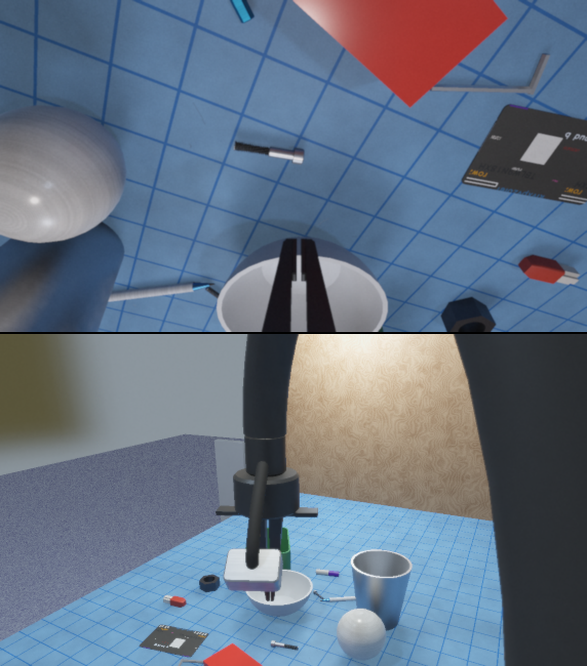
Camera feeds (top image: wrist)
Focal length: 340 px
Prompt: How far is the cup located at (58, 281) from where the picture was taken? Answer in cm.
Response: Around 18.2 cm.

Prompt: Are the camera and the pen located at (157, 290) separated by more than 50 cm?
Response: no

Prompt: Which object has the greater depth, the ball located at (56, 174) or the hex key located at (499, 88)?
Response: Looks like the hex key.

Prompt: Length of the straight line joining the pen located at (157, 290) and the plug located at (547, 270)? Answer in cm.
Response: About 28.4 cm, straight-line.

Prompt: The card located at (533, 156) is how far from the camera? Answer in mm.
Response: The depth is 200 mm.

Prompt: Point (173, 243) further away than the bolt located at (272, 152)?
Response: yes

